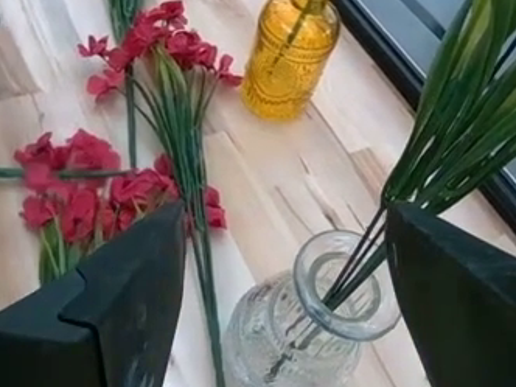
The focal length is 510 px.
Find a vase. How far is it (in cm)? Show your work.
Pixel: (286, 66)
Opposite edges: (258, 27), (327, 58)
Size in the image = √((327 − 258)² + (58 − 27)²) = 76 px
Real size ≈ 6.0 cm
Depth = focal length × real size ÷ size in the image = 510 × 6.0 ÷ 76 = 40.3 cm
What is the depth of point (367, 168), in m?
0.436
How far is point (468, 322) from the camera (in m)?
0.075
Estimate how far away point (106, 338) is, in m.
0.060
